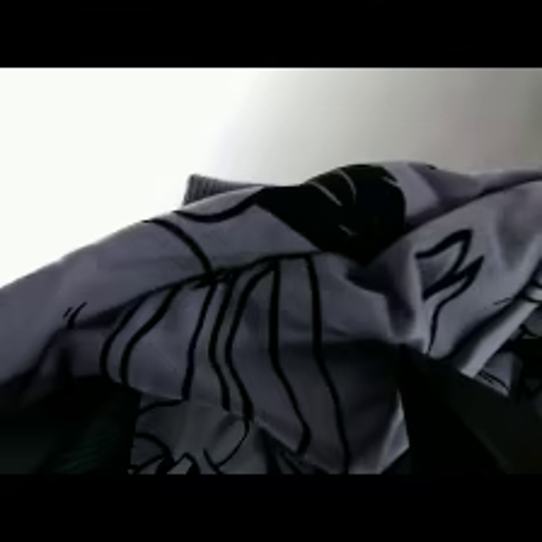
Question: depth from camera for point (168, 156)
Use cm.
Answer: It's roughly 16.7 cm from the lens.

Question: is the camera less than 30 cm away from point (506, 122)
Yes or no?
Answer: yes

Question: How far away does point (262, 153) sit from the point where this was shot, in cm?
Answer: 18.4 cm from the camera.

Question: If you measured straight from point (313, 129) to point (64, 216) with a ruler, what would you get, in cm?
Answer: Around 8.4 cm.

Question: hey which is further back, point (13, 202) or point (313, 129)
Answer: My answer is point (313, 129).

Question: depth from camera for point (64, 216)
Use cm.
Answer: Point (64, 216) sits about 15.9 cm away.

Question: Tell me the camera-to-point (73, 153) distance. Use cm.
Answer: Roughly 15.3 cm from the viewpoint.

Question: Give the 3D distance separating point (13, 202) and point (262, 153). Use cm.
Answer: Approximately 7.6 cm.

